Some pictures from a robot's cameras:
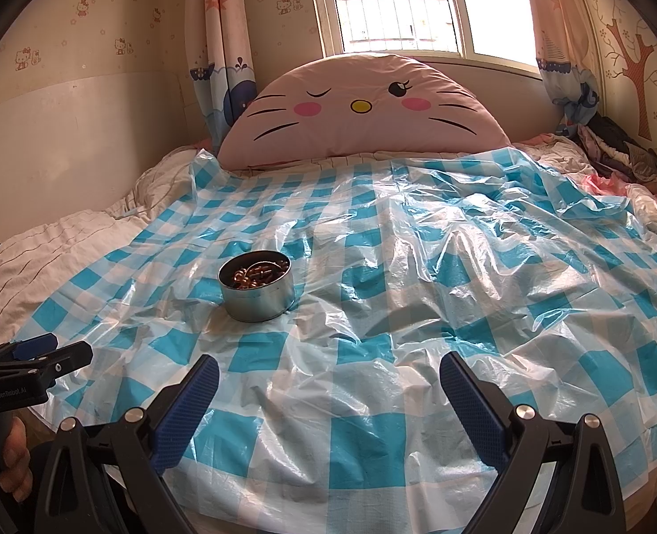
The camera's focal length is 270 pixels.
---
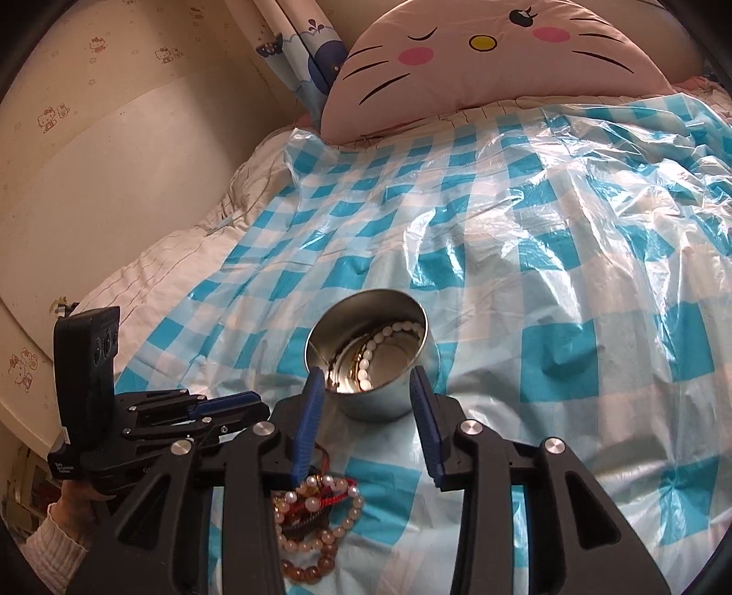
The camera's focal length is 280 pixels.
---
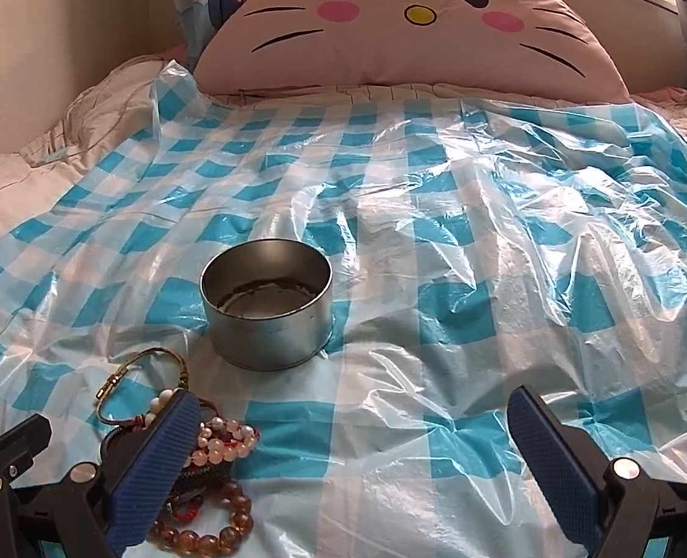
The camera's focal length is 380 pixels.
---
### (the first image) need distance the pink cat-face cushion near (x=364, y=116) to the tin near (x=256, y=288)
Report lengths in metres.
roughly 0.806 m

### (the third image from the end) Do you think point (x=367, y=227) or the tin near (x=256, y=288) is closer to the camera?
the tin near (x=256, y=288)

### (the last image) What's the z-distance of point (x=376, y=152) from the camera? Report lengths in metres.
roughly 0.564 m

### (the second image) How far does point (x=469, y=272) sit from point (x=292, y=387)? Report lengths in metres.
roughly 0.198 m

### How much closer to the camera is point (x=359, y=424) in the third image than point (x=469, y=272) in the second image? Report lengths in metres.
0.034 m

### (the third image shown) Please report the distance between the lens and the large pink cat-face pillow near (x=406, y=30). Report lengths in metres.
roughly 0.731 m

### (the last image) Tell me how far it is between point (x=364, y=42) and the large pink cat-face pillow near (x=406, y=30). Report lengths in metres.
roughly 0.106 m

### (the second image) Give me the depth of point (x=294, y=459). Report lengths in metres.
roughly 0.070 m

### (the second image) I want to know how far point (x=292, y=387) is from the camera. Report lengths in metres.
roughly 0.249 m

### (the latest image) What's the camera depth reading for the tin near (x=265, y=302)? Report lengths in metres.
roughly 0.309 m

